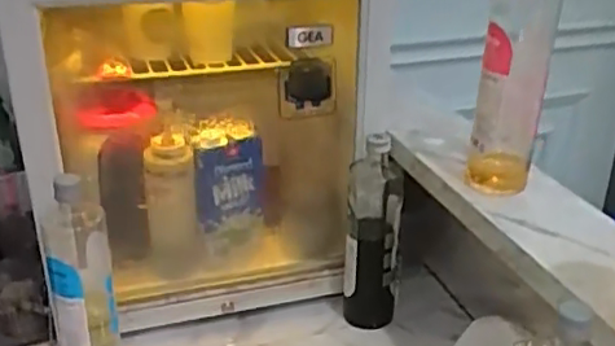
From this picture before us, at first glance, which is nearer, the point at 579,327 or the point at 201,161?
the point at 579,327

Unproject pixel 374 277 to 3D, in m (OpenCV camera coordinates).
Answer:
(0.092, 0.144, 0.998)

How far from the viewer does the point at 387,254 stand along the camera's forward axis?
965 mm

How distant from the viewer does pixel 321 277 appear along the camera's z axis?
1042 millimetres

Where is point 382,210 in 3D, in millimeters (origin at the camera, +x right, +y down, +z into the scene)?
(102, 51, 996)

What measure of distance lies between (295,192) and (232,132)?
162 mm

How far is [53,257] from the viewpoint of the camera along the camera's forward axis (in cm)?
84.2

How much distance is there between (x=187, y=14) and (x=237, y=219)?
0.994 feet

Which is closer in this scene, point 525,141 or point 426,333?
point 525,141

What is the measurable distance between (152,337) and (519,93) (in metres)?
0.57

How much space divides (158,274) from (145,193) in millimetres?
128

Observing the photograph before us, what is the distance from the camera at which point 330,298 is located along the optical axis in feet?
3.46

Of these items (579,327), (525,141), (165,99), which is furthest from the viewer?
(165,99)

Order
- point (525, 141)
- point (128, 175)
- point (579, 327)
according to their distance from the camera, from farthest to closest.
point (128, 175), point (525, 141), point (579, 327)

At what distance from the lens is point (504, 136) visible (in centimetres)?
81.8

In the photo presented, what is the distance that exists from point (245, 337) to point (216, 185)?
21.3cm

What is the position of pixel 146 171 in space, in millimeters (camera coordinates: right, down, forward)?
(-210, -1, 976)

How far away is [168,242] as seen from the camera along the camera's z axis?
1.03m

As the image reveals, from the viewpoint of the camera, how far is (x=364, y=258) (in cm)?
98.7

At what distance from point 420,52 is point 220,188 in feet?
2.35

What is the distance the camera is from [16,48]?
80.6 cm

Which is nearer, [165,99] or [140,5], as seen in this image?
[140,5]

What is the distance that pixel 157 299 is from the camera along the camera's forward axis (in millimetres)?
998
